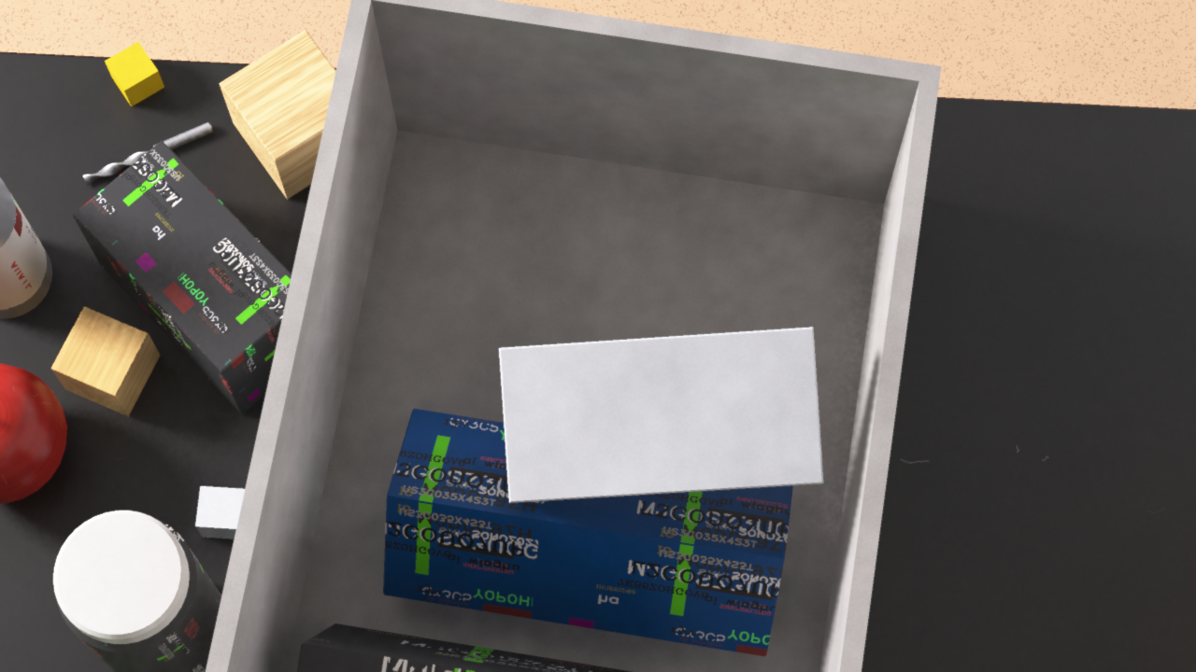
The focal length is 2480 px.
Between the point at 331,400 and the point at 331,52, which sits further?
the point at 331,52

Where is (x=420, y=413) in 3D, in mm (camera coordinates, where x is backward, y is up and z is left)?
(-1299, -41, 93)

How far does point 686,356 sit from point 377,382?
0.770 ft

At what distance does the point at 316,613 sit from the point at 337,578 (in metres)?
0.022

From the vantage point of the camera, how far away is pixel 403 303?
138.6cm

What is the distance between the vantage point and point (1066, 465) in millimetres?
1358

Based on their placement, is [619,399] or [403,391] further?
[403,391]

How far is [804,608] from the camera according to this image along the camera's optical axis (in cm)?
133.0

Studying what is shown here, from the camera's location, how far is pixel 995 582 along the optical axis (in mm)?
1337

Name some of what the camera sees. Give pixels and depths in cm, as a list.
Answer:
- box (579, 546): 125.4 cm

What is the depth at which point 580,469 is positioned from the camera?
1209mm

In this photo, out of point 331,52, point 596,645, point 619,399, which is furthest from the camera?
point 331,52

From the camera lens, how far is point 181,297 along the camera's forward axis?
4.290ft

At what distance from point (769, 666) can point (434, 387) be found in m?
0.239

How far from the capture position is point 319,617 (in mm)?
1329

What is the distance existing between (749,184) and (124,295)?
0.357 meters

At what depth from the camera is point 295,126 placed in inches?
53.60

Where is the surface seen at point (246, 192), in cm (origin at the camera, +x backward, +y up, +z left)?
(-141.1, 8.1, 20.0)
